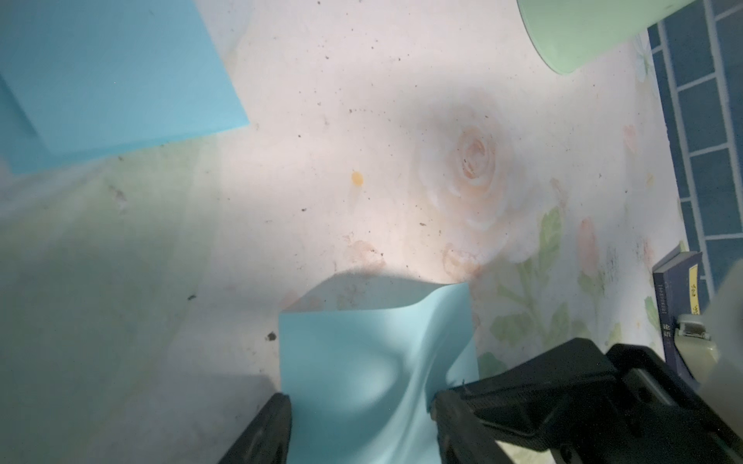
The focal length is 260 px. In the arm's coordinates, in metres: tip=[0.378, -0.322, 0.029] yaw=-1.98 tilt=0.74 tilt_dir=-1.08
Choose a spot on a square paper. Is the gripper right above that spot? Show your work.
Square paper: at (361, 361)
Going straight down, the gripper lands at: (347, 382)
Gap right in the image ≈ 0.007 m
Gap up in the image ≈ 0.007 m
Image right, in the arm's axes = (cos(yaw), sin(yaw)) = (cos(-1.98), sin(-1.98)) = (-0.398, -0.917)
Image up, in the arm's axes = (-sin(yaw), cos(yaw)) = (0.917, -0.398)
Move = gap right · image right + gap up · image up = 0.007 · (-0.398, -0.917) + 0.007 · (0.917, -0.398) = (0.004, -0.009) m
Goal = tip + move = (0.378, -0.322) + (0.004, -0.009) = (0.382, -0.331) m
Length of the move = √(0.004² + (-0.009)²) = 0.010 m
Lined up (within 0.02 m)? 0.010 < 0.02, so yes
